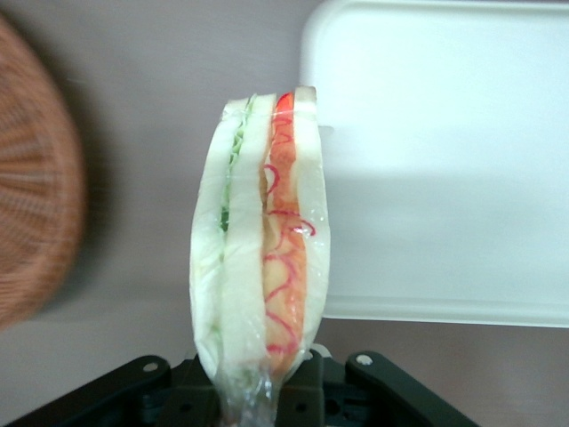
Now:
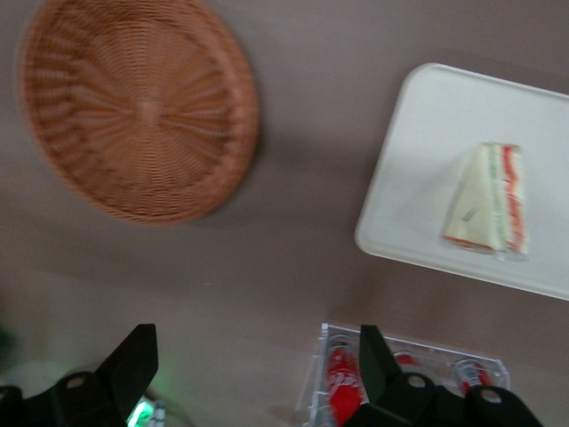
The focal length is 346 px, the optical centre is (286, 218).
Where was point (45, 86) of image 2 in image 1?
out of view
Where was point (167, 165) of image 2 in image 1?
out of view
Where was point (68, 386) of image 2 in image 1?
on the gripper
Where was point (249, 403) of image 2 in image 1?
out of view
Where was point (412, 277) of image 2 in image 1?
[410, 338]
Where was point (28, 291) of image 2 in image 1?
out of view
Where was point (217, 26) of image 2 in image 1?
out of view
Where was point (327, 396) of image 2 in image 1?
out of view
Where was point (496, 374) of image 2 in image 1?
out of view
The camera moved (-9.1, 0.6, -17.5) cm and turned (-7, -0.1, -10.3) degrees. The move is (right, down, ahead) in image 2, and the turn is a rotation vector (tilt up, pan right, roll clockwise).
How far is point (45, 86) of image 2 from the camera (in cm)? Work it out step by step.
Match in image 1: out of view, so can't triangulate
Estimated depth ≈ 43.2 cm
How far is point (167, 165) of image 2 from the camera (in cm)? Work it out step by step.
Match in image 1: out of view, so can't triangulate
Estimated depth ≈ 48.0 cm
